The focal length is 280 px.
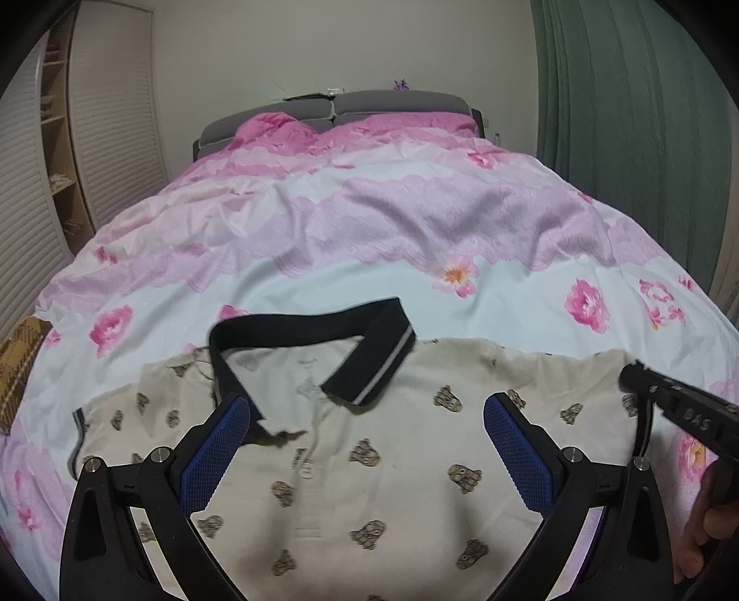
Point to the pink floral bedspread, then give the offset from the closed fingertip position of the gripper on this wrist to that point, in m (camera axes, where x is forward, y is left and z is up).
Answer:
(369, 240), offset (0.182, -0.004, 0.118)

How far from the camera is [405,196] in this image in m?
0.309

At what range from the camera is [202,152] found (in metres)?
1.377

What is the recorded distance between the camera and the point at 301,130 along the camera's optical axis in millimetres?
1046

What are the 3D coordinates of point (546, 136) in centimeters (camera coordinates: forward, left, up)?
(147.5, -133.3, 131.8)

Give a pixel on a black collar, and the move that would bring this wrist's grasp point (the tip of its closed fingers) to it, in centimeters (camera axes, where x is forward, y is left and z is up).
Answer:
[365,356], offset (7.5, 0.1, 0.5)

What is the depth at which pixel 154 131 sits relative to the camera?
1353 mm

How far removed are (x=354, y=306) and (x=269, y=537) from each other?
0.202 metres

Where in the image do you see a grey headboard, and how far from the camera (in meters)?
[351,106], 1.390 meters

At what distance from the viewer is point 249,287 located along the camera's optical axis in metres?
0.275

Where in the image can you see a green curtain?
(637, 115)

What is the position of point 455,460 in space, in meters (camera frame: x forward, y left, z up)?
(0.161, -0.058, -0.094)

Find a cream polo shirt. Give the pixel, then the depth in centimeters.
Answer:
[397,467], 16.4 centimeters

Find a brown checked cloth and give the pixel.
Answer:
(18,370)

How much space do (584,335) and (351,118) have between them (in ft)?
5.545

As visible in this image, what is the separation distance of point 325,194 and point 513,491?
1.221 feet

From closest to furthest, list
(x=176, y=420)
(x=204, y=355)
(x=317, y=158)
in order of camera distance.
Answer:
(x=176, y=420)
(x=204, y=355)
(x=317, y=158)

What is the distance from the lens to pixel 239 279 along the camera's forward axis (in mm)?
279

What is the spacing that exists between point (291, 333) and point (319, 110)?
5.595 feet

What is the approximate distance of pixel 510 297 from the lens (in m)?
0.278

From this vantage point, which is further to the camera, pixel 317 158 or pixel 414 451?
pixel 317 158

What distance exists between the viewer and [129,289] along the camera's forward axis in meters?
0.296

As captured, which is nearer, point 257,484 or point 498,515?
point 498,515
